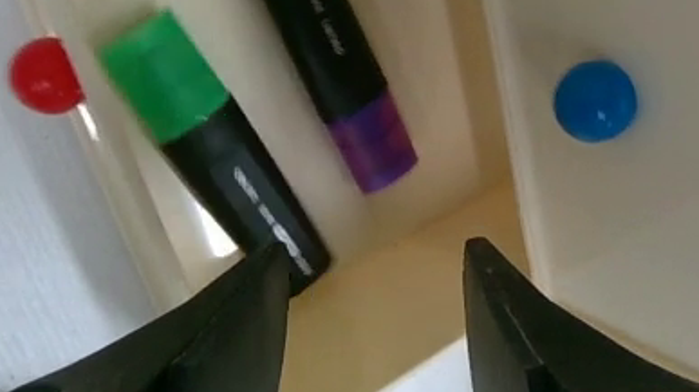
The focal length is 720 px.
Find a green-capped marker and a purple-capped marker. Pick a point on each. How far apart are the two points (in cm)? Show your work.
Green-capped marker: pixel (208, 149), depth ≈ 22.3 cm
Purple-capped marker: pixel (326, 40), depth ≈ 23.6 cm
Gap in the image plane ≈ 5.0 cm
Depth gap = 23.6 − 22.3 = 1.3 cm
Straight-line distance = √(gap in the image plane² + depth gap²) = √(5.0² + 1.3²) = 5.2 cm
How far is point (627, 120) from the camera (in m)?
0.161
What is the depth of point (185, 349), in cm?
8.8
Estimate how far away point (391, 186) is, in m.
0.279
